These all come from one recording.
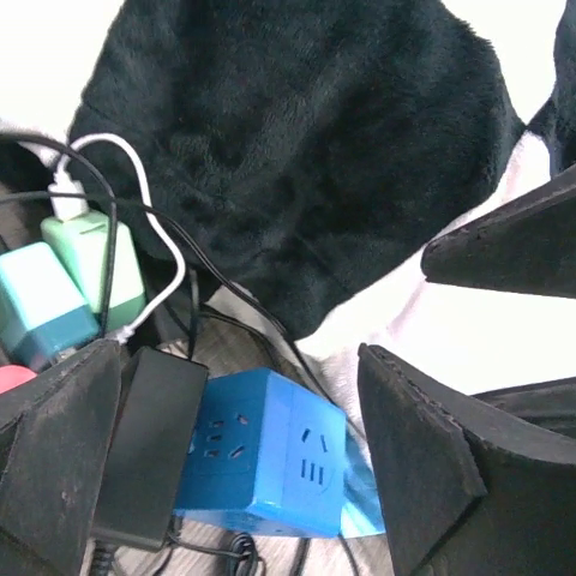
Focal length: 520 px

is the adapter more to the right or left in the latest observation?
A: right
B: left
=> B
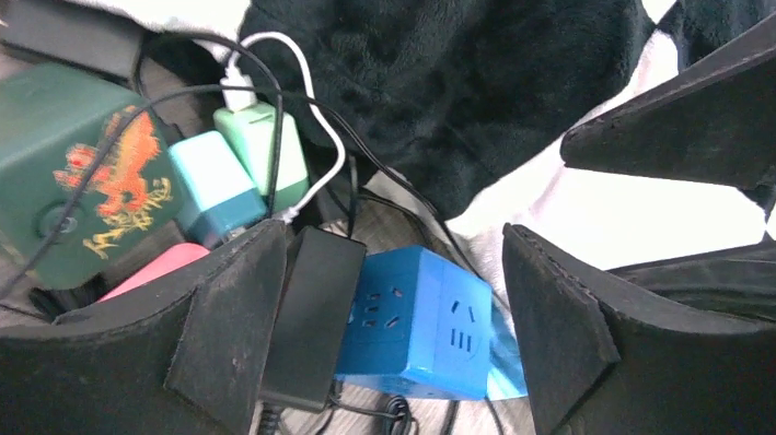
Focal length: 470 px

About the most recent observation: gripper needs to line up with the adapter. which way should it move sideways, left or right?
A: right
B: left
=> B
